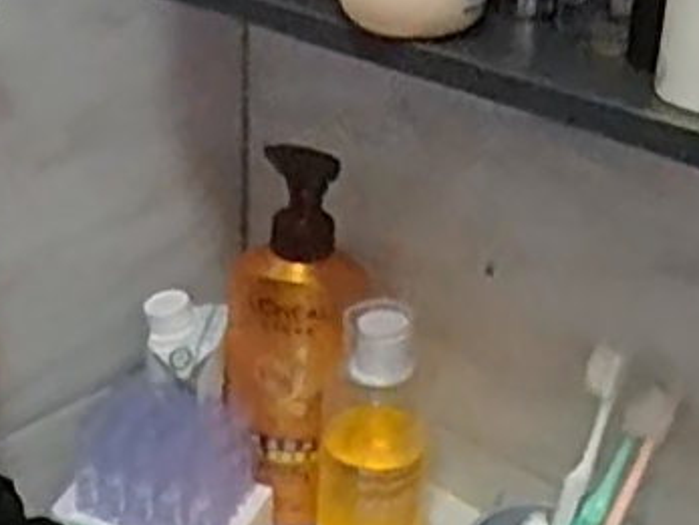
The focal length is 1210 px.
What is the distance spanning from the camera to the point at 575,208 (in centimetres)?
64.5

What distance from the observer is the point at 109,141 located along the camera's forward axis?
713 mm

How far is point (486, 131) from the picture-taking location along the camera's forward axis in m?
0.65

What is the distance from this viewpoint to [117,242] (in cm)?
74.5

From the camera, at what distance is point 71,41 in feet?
2.18

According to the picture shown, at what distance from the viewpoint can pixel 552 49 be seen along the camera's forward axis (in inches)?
21.23

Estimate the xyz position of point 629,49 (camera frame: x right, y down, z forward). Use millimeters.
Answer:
(118, -90, 499)

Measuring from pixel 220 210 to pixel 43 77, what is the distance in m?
0.16

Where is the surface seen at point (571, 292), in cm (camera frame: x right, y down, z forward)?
(12.3, 1.7, 66.6)

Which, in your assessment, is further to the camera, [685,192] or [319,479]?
[319,479]

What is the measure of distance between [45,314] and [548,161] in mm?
309

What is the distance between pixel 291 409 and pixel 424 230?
13.2 cm

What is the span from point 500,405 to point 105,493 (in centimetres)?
23.2

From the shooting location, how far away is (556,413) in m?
0.69

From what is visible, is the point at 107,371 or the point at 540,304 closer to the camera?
the point at 540,304

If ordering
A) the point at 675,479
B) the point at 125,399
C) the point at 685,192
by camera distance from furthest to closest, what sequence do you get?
the point at 125,399
the point at 675,479
the point at 685,192

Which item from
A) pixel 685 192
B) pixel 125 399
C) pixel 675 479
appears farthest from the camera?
pixel 125 399

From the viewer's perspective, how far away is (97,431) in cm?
72.6

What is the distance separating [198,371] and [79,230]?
109 mm

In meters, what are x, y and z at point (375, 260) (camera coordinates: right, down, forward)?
(0.016, -0.001, 0.720)

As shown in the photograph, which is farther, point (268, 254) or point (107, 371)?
point (107, 371)

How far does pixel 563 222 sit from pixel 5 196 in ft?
1.00

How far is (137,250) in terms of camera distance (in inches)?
29.78
